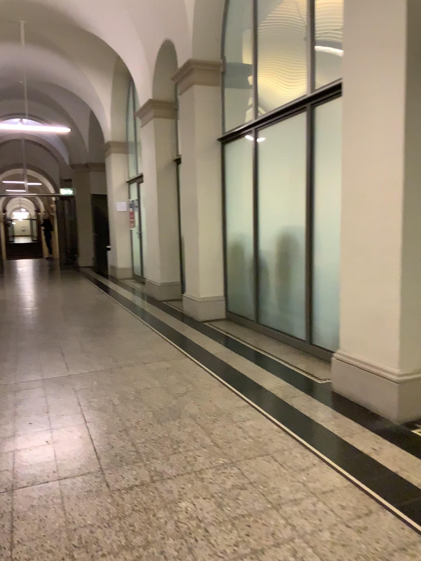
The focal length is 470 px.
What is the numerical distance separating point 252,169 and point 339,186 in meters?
1.83

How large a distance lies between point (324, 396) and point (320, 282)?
112cm

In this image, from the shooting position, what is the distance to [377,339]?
284 centimetres

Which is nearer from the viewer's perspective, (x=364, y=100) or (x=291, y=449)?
(x=291, y=449)

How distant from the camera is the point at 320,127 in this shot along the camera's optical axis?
12.3 feet

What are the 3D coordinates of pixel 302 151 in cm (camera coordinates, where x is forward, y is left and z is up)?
(398, -80, 105)

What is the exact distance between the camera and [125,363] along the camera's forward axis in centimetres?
392

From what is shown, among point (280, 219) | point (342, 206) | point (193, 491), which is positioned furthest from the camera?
point (280, 219)

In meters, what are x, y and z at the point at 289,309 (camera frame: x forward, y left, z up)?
(4.39, -0.75, -0.33)

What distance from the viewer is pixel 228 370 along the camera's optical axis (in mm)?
3697

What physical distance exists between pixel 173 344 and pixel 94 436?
1.92 meters

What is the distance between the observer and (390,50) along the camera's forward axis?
2.61 metres

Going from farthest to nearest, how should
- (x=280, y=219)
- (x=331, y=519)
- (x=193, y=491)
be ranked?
(x=280, y=219)
(x=193, y=491)
(x=331, y=519)

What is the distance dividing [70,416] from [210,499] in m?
1.26

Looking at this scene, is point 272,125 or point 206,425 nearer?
point 206,425

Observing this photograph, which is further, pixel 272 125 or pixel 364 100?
pixel 272 125

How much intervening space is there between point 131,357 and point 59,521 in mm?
2275

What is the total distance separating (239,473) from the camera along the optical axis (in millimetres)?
2176

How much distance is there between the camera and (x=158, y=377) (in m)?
3.59

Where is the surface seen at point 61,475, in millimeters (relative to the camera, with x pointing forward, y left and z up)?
(2189, 697, -947)

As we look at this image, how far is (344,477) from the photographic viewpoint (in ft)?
6.93

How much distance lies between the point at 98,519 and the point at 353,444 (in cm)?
132

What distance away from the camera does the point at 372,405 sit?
2.83 m
